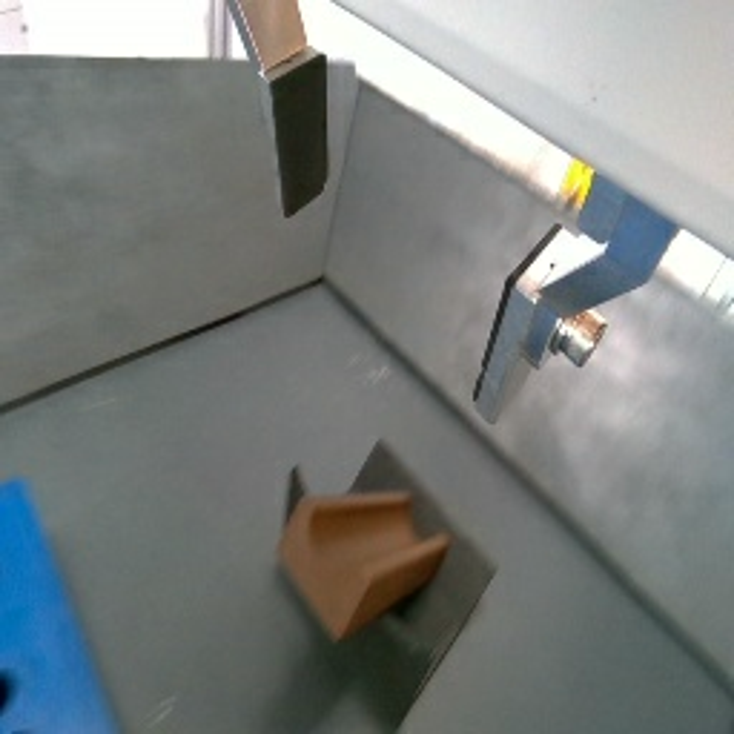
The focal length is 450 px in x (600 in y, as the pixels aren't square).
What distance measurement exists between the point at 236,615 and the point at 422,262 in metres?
0.35

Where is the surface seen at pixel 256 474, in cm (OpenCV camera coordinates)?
(-8.6, 6.6, 37.8)

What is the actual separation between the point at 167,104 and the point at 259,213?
0.397 feet

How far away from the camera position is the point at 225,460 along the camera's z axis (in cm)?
37.9

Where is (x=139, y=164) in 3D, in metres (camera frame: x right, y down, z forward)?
(-0.211, -0.148, 0.428)

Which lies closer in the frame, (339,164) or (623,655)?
(623,655)

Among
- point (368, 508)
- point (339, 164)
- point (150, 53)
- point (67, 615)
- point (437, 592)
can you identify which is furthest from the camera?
point (150, 53)

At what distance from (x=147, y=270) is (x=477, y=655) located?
0.38 m

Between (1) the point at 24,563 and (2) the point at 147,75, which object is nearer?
(1) the point at 24,563

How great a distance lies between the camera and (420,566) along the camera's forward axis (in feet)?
0.95

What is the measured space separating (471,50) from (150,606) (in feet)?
1.03

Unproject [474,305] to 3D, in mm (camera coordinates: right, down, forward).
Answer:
(127, -53, 491)

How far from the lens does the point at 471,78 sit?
0.255 feet

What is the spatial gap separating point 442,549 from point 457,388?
0.573 ft

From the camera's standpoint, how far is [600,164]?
6.9 centimetres

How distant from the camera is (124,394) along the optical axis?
39.7 cm

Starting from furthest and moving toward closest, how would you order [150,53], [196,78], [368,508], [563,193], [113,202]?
[150,53] → [563,193] → [196,78] → [113,202] → [368,508]

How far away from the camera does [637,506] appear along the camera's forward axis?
398mm

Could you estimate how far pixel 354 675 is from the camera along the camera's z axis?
29.8cm

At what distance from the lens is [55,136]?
38.6 centimetres

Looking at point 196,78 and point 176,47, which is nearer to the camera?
point 196,78

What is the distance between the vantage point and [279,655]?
295 mm

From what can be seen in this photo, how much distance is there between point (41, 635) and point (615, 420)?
45.2 cm
